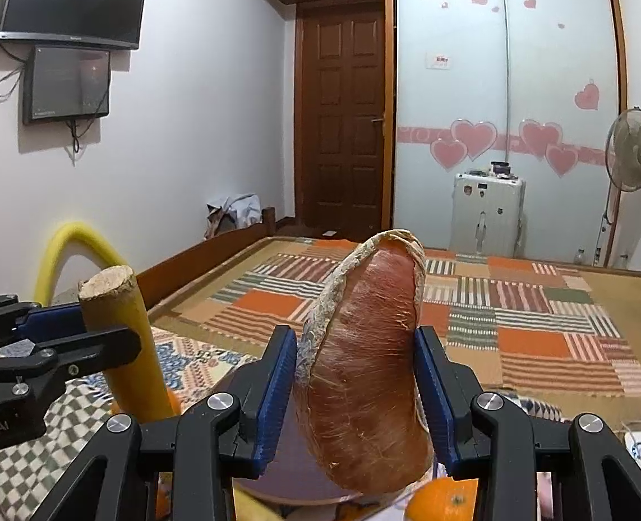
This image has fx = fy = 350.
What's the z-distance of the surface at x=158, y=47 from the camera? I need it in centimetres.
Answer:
~138.7 cm
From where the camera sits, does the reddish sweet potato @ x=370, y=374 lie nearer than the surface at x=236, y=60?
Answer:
yes
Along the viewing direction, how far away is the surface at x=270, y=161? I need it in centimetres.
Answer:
~273.0 cm
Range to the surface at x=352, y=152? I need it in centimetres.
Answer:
~271.1 cm
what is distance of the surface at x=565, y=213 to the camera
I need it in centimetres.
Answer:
~171.9 cm
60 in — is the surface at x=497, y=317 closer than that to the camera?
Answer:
yes
